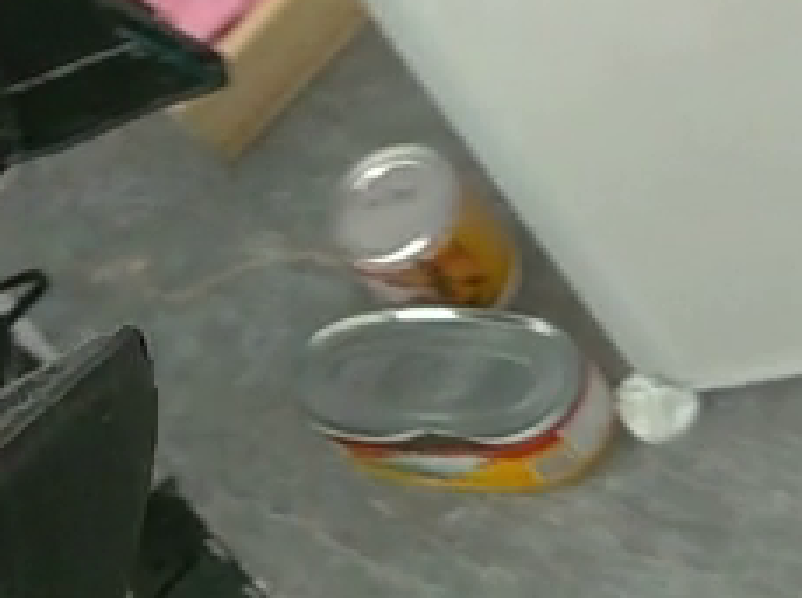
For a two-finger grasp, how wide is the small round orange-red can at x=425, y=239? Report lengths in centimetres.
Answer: 7.5 cm
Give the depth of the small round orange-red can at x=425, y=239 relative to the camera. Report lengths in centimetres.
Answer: 58.8 cm
